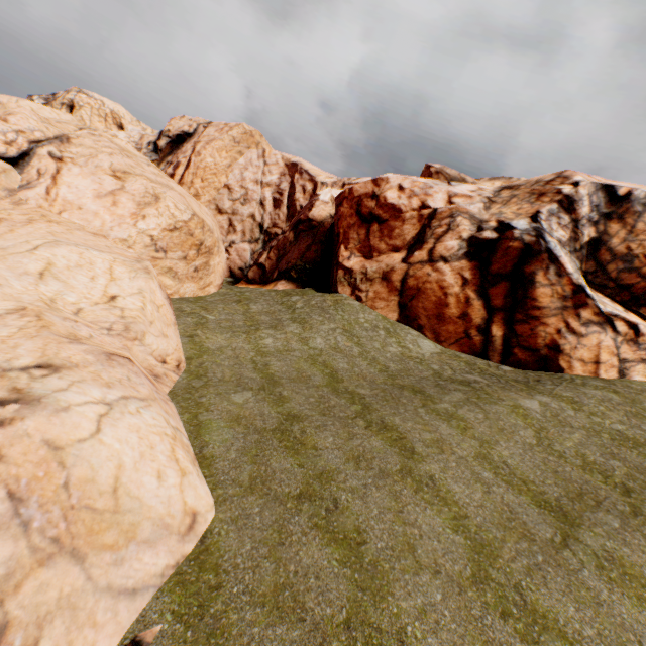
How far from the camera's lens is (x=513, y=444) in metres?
11.9

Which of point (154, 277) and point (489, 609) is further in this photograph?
point (154, 277)

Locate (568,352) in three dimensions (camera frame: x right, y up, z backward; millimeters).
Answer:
(14505, -1757, -19062)

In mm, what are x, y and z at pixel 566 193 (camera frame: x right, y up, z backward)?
(16214, 8627, -21484)

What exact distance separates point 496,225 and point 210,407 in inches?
836

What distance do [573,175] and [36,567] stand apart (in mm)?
31915

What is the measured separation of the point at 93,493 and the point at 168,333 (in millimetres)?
9121

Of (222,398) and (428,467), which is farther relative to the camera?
(222,398)

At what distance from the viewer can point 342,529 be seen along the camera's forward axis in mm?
7598

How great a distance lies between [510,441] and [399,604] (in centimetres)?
808

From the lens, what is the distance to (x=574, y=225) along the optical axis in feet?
69.4

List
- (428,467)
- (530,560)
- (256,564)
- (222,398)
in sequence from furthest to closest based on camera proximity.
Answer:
1. (222,398)
2. (428,467)
3. (530,560)
4. (256,564)

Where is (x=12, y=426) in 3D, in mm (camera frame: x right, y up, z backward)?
(-5792, -1931, -6027)

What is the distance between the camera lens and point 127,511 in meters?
6.41

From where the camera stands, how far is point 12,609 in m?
4.58

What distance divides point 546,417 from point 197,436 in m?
13.9

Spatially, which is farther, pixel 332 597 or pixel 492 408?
pixel 492 408

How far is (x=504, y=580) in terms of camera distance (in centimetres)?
709

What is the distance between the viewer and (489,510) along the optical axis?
890 cm

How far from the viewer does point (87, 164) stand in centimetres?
2228

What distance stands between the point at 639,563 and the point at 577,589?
2280 mm

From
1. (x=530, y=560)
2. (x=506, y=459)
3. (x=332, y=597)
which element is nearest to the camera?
(x=332, y=597)

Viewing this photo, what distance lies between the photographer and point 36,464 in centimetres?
585
